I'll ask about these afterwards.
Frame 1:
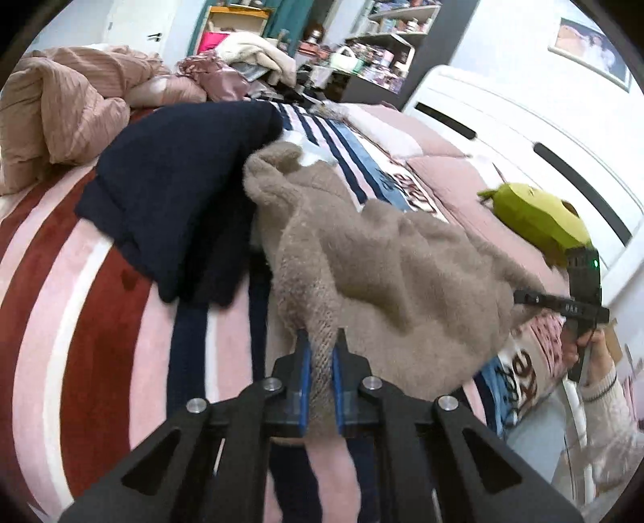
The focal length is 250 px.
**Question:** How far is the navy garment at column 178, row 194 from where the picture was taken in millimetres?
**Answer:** 189

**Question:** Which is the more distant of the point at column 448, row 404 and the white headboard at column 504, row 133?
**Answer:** white headboard at column 504, row 133

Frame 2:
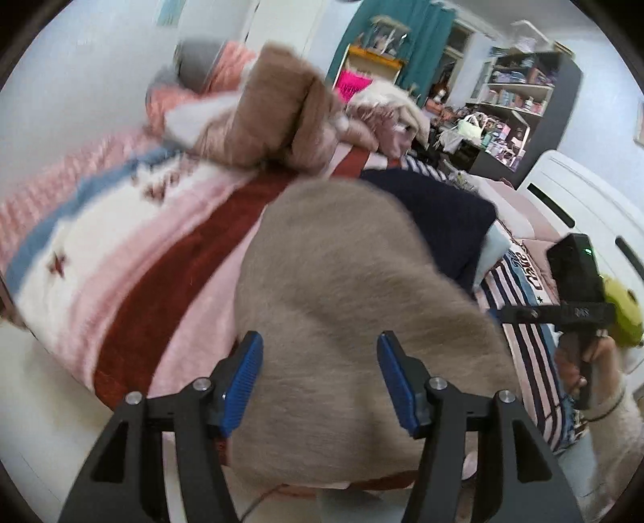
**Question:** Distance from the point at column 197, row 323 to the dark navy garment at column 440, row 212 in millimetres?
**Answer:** 390

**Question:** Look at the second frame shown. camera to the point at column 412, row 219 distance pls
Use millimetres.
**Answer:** 390

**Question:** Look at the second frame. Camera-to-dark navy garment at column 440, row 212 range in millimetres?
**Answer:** 376

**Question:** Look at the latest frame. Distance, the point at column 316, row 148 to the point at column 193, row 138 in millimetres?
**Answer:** 283

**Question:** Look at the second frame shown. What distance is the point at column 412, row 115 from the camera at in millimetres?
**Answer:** 1511

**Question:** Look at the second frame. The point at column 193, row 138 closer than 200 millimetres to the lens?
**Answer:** No

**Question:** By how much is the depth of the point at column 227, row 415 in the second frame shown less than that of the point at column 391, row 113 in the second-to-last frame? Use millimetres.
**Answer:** 1037

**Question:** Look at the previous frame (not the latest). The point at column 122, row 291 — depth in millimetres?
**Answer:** 185

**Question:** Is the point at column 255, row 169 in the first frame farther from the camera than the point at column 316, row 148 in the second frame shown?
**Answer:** No

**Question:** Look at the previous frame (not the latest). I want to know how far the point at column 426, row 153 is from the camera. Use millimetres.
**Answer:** 826

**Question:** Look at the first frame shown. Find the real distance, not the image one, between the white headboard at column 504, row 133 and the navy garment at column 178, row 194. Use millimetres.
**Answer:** 1190

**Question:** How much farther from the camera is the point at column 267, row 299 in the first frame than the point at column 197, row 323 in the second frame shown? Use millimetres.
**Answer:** 34

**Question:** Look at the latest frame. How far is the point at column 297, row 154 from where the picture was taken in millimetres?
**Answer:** 458

